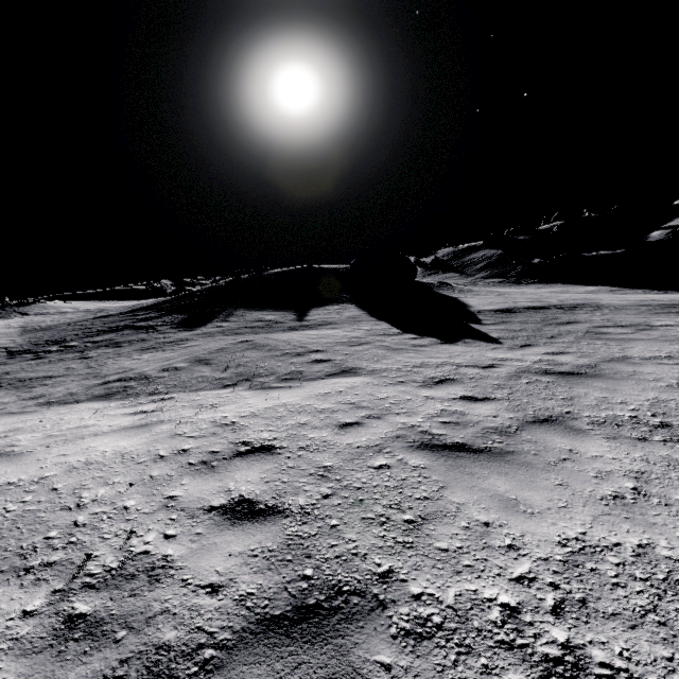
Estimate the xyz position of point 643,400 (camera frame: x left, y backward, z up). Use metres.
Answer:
(-4.74, -5.29, -0.95)

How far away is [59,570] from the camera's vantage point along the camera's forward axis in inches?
95.0

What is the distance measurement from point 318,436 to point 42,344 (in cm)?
2049

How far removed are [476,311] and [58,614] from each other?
640 inches

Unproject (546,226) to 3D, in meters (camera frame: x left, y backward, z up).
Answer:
(-44.52, -72.88, 24.25)

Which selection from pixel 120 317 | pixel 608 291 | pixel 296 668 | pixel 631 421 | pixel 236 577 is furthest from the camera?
pixel 608 291

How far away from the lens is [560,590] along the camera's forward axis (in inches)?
86.9

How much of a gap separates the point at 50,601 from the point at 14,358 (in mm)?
18832

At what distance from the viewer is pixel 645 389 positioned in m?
5.70

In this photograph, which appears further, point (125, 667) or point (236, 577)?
point (236, 577)

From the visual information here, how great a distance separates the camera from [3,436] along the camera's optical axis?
17.7 ft

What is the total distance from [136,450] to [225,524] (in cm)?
195

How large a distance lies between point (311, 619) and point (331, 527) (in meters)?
0.76

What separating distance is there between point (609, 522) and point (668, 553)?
0.37 metres

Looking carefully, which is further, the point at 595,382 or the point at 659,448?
the point at 595,382

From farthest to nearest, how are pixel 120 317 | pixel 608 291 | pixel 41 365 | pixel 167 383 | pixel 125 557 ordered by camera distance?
pixel 608 291, pixel 120 317, pixel 41 365, pixel 167 383, pixel 125 557

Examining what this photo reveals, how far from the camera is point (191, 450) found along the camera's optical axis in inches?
160

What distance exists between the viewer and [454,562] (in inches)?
96.6

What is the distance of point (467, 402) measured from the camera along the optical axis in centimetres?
555

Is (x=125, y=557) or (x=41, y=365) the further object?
(x=41, y=365)

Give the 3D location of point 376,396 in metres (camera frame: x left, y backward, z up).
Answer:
(-0.64, -5.93, -0.99)

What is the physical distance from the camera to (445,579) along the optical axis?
2.32m

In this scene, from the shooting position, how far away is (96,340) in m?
17.4
